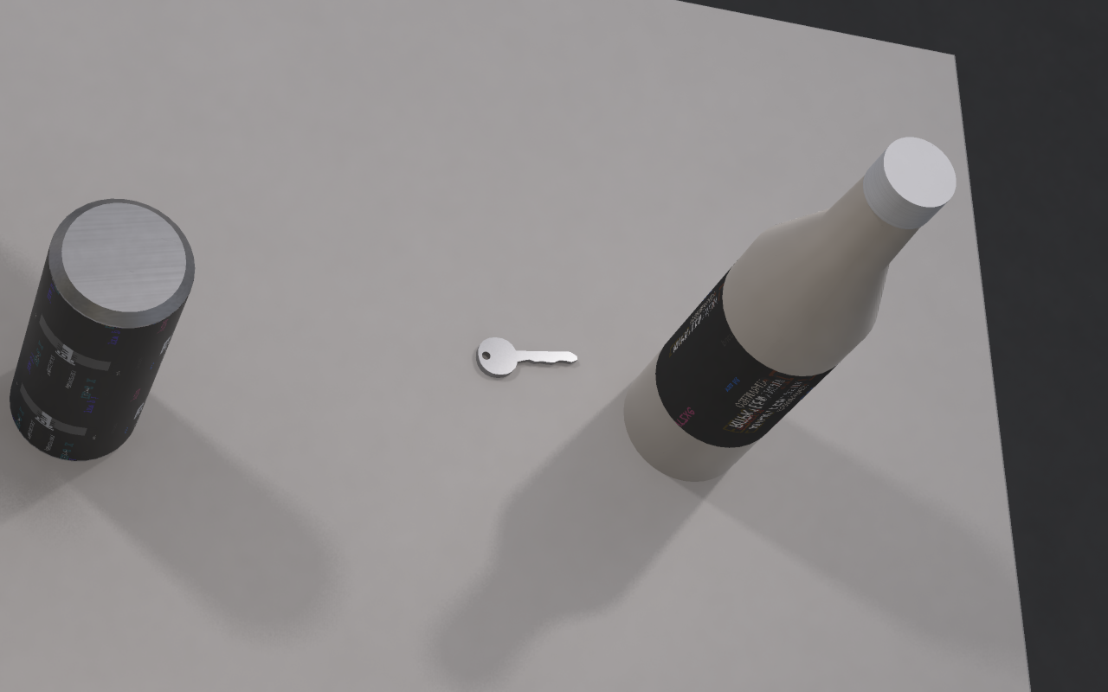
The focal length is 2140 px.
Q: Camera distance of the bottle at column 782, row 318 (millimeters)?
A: About 851 mm.
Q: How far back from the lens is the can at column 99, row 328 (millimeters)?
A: About 772 mm.
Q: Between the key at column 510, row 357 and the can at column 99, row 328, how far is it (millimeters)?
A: About 243 mm.
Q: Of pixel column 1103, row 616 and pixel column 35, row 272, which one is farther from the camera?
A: Pixel column 1103, row 616.
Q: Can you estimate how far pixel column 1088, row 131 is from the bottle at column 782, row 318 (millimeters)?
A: About 1380 mm.
